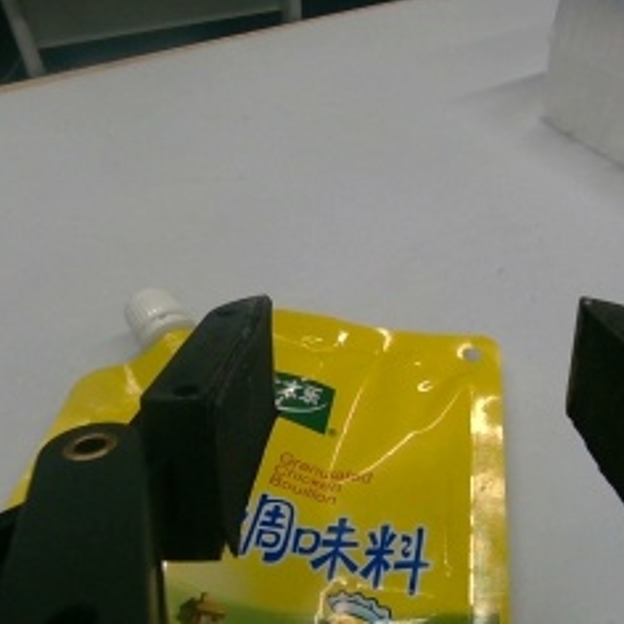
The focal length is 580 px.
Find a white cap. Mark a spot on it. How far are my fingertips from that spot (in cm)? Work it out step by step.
Where the fingertips would meet: pixel (416, 345), depth ≈ 11.4 cm
White cap: pixel (154, 313), depth ≈ 22.2 cm
Ahead = object depth − fingertip depth = 22.2 − 11.4 = 10.8 cm
Right of the fingertips ≈ -9.2 cm
Down from the fingertips ≈ -0.5 cm
Distance = √(ahead² + right² + down²) = √(10.8² + (-9.2)² + (-0.5)²) = 14.2 cm
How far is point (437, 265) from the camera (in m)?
0.277
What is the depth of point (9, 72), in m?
1.491
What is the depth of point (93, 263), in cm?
26.9
